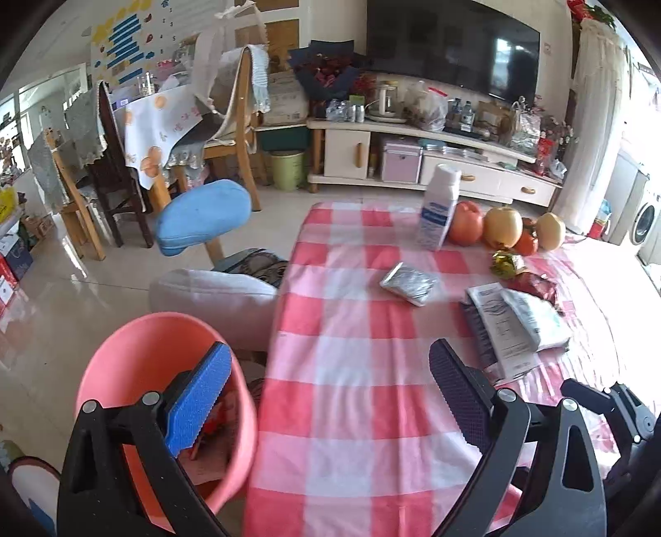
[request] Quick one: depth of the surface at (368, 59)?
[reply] 42.5 in
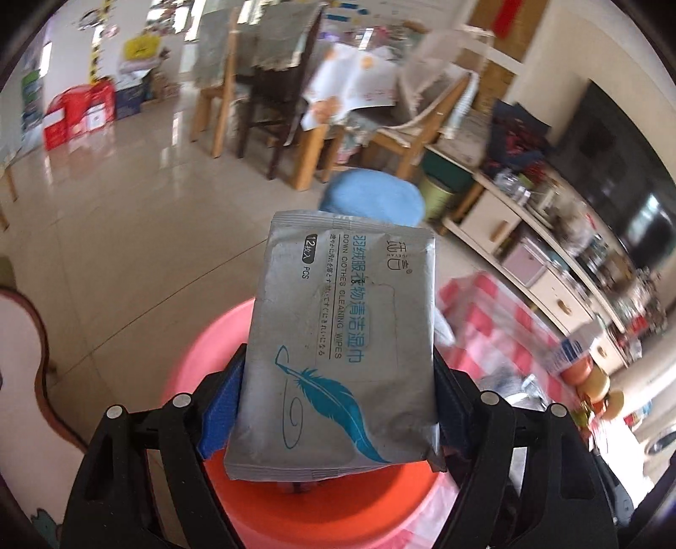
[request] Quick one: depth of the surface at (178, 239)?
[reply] 33.1 in
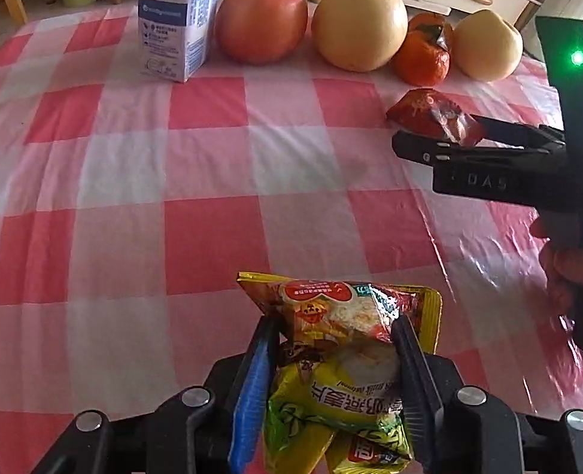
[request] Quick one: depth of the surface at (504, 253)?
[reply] 9.0 in
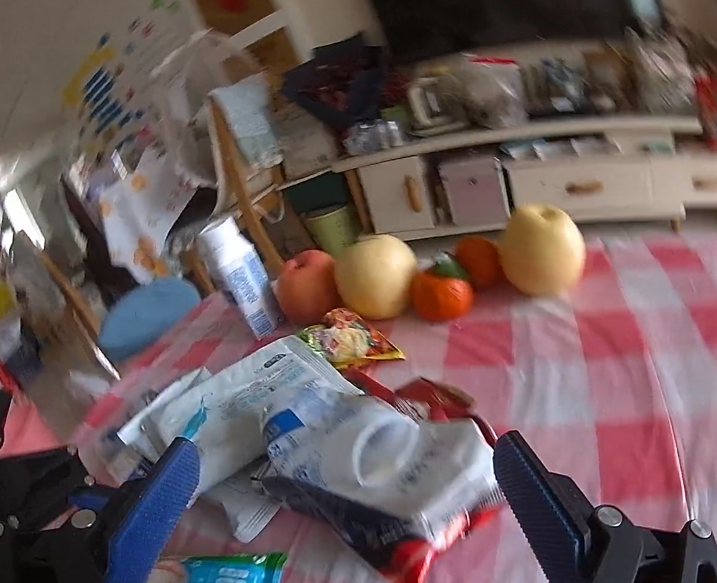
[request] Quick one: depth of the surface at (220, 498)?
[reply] 7.6 in
